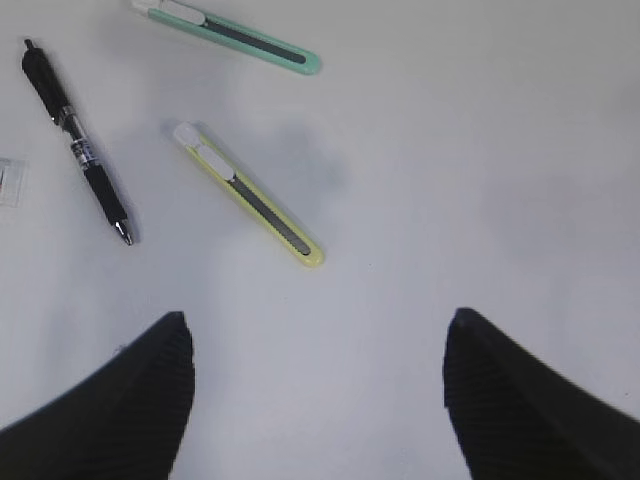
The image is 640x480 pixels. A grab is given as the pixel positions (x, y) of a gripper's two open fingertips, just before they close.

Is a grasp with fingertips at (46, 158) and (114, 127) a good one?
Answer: Yes

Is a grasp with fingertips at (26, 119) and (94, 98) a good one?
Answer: Yes

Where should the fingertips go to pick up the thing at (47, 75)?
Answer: [[55, 154], [105, 131]]

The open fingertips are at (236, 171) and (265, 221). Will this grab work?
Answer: No

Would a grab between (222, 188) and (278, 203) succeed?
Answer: No

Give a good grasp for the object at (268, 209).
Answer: [[230, 216], [270, 176]]

